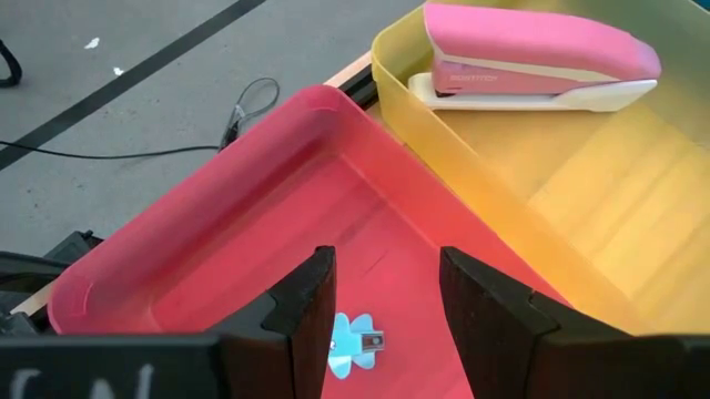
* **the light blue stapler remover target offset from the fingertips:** left: 11 mm, down: 96 mm, forward: 76 mm
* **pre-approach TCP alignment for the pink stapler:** right: 93 mm, up: 63 mm
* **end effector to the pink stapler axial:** 142 mm
